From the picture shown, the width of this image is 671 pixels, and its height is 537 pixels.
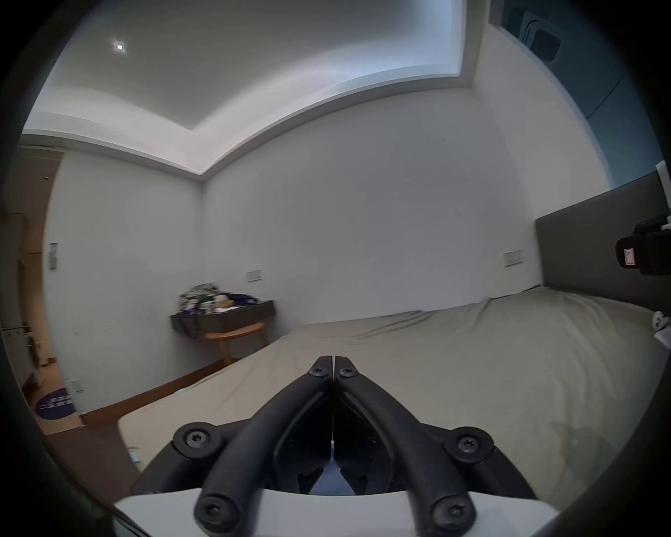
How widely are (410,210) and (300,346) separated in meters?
1.172

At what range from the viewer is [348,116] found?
1.449m

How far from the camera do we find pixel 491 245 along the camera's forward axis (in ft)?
3.727

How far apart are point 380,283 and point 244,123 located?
85.89 inches

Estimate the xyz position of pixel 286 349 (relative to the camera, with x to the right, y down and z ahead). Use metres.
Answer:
(-0.281, 0.455, 1.052)

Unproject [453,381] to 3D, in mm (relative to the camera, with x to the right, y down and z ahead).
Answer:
(351, 332, 464)

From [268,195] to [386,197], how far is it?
1.078 meters

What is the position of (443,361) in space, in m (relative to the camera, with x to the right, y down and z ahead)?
(0.383, 0.328, 0.595)

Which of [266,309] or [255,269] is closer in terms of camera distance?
[266,309]

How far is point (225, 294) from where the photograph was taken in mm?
1459

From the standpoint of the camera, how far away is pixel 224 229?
1938 mm

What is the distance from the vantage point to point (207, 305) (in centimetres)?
133.2

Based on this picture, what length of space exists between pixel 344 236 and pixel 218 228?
149.3cm

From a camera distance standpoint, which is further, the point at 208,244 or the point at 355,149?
the point at 208,244

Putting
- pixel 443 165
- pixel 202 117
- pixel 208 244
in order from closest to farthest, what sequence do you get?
pixel 443 165, pixel 202 117, pixel 208 244

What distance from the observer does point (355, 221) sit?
57.78 inches

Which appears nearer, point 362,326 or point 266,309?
point 362,326

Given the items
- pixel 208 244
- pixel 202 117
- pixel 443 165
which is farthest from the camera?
pixel 208 244

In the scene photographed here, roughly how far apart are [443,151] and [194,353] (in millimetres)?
2974

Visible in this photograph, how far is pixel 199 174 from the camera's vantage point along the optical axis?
6.262 ft

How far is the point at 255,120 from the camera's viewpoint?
166.9 centimetres

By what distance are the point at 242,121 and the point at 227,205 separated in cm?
97.4

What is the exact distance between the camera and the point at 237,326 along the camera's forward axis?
1281 mm
